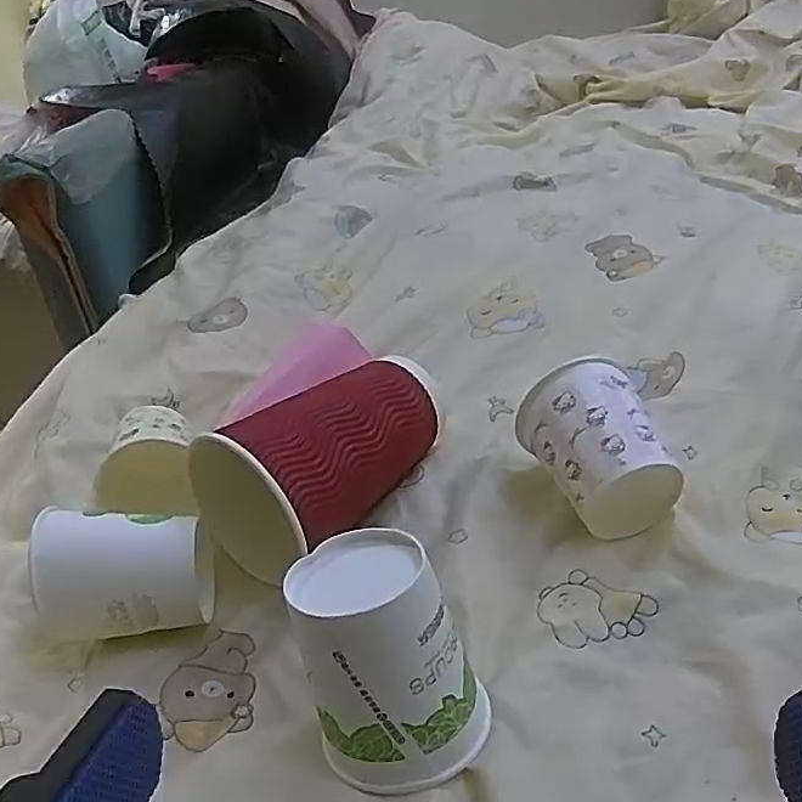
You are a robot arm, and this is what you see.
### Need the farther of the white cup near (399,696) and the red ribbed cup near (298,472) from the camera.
I'd go with the red ribbed cup.

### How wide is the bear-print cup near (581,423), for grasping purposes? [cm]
Approximately 5.5 cm.

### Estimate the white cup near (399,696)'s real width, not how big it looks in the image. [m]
Approximately 0.055 m.

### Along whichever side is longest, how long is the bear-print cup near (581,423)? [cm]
Around 9.0 cm long.

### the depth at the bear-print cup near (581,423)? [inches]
Estimated at 13.8 in.

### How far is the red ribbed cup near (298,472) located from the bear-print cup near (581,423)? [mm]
That's roughly 133 mm.

